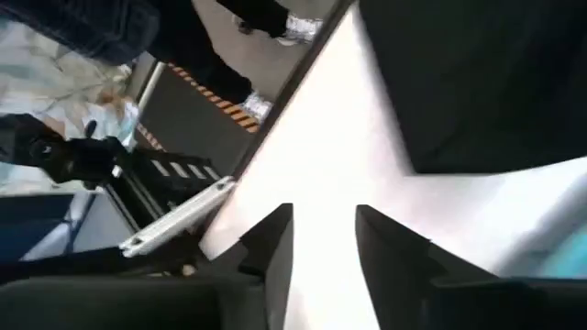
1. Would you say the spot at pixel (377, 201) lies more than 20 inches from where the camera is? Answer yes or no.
no
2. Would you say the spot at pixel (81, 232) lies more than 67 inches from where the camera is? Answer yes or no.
yes
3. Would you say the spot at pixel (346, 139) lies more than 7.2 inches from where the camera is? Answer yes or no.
yes
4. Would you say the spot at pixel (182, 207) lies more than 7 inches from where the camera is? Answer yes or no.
yes
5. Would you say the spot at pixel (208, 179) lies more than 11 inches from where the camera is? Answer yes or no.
yes
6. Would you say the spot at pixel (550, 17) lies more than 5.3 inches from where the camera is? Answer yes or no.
yes
